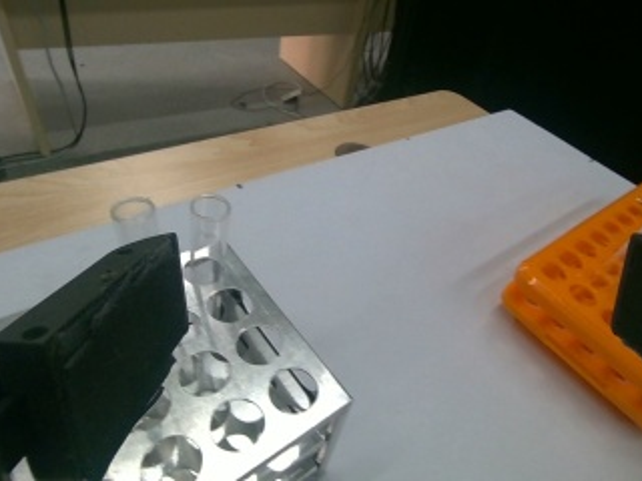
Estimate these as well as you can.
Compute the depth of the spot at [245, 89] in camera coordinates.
Approx. 196.6 centimeters

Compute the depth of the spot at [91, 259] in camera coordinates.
Approx. 29.2 centimeters

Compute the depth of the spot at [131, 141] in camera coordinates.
Approx. 157.1 centimeters

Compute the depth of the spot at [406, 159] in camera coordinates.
Approx. 43.5 centimeters

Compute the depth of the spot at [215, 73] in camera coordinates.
Approx. 204.5 centimeters

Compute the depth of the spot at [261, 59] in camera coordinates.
Approx. 223.0 centimeters

